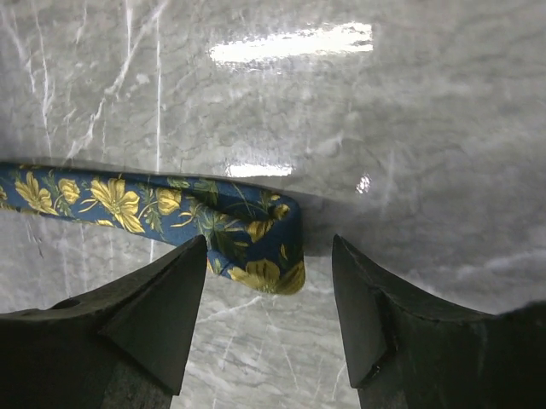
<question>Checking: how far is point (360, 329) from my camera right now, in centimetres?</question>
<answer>9.4</answer>
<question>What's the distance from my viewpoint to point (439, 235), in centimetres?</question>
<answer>12.9</answer>
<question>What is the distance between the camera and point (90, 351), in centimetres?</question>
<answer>6.0</answer>
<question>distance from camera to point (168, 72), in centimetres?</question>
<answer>16.3</answer>
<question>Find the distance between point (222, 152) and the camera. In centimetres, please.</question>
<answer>16.6</answer>
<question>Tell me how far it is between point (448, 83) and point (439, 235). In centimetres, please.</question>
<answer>5.6</answer>
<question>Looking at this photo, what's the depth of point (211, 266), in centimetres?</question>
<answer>16.3</answer>
